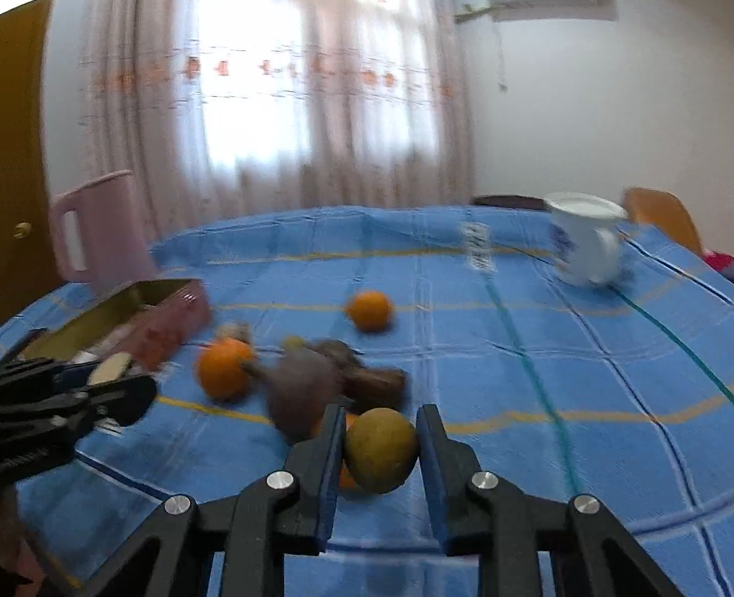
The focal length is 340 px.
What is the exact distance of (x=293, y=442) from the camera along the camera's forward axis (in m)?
0.182

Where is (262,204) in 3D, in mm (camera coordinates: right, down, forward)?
(-445, -407, 1384)

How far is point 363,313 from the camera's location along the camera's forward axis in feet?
0.962

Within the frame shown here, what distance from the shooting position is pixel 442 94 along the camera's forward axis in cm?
201.9

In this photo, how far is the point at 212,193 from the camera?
3.839 feet

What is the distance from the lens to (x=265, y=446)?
0.182 metres

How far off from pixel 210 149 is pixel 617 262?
4.273 feet

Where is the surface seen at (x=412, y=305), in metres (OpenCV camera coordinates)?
(0.044, 0.006, 0.336)

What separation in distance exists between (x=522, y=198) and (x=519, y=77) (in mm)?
959

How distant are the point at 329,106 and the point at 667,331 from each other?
156.7 cm

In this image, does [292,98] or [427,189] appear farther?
[427,189]

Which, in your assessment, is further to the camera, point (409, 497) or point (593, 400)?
point (593, 400)

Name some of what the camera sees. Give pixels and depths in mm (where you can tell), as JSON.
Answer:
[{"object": "oranges", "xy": [223, 368], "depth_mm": 216}, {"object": "box", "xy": [150, 310]}, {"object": "yellow-green fruit", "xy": [380, 449], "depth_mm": 97}]

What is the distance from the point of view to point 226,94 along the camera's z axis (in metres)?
1.112

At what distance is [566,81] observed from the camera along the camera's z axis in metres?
1.727

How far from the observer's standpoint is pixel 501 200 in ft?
6.706

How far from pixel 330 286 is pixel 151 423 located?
0.252 meters

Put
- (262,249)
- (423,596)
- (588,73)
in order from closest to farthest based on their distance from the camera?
(423,596)
(262,249)
(588,73)
